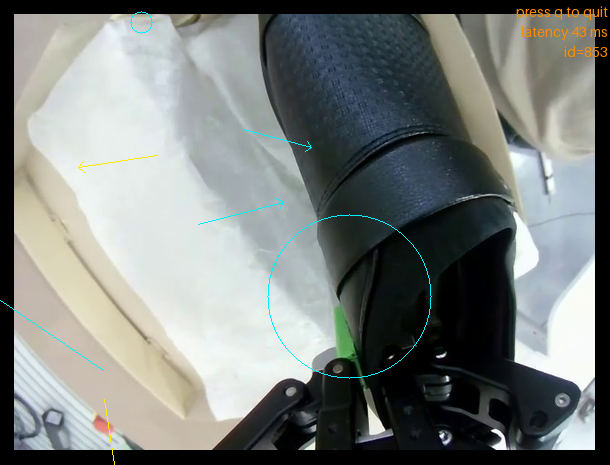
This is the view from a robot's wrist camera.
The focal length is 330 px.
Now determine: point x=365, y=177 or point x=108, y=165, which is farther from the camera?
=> Point x=108, y=165.
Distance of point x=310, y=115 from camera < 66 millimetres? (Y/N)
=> N.
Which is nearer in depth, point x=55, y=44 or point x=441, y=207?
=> Point x=441, y=207.
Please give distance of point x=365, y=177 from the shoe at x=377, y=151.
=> Around 9 millimetres.
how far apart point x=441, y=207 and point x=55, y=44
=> Around 242 millimetres.
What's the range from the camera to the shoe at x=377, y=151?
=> Around 98 millimetres.
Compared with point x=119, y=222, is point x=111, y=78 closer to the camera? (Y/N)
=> Y.
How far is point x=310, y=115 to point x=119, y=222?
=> Around 196 millimetres.
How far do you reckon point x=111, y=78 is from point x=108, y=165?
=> Around 67 millimetres.
